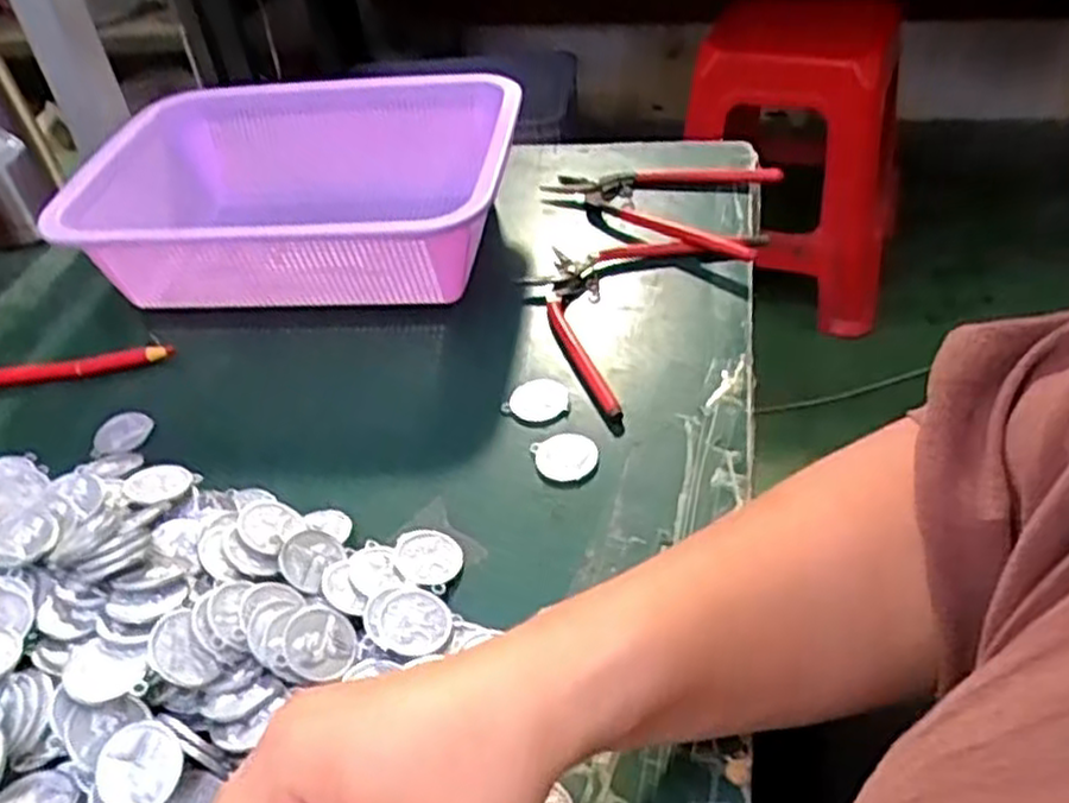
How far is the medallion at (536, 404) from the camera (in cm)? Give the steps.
Edges: (503, 405), (569, 405)
Real size ≈ 3.5 cm
Apparent size = 569 - 503 = 66 px
Focal length ≈ 890 px
Distance from the camera = focal length · real size / apparent size = 890 · 3.5 / 66 = 47.2 cm
